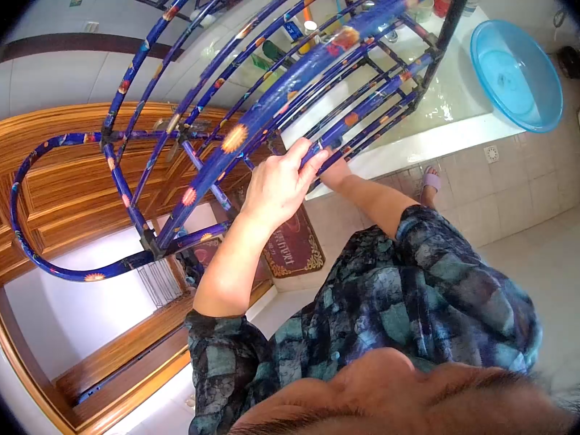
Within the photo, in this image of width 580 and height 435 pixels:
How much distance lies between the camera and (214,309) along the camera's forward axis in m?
0.301

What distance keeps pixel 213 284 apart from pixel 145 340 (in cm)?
207.5

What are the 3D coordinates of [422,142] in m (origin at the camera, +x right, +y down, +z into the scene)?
(0.356, -0.205, 0.503)

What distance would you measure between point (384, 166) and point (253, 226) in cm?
42.7

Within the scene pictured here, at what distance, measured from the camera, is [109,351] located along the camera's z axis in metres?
1.380

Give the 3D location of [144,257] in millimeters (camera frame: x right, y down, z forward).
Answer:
(-150, 40, 191)

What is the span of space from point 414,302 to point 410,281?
0.033m

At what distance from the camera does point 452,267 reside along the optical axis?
0.606 ft

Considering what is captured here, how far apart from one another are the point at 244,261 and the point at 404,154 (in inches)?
19.43

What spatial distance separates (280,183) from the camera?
26.5cm

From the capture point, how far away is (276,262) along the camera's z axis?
170.4 centimetres

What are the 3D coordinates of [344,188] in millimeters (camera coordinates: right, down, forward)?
(124, -66, 496)

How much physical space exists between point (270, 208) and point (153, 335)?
7.128 feet

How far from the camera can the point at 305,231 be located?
1.575 meters

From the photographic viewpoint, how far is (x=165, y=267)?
7.577 feet

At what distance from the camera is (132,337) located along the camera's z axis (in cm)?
157.3

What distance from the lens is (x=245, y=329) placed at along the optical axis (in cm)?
30.5
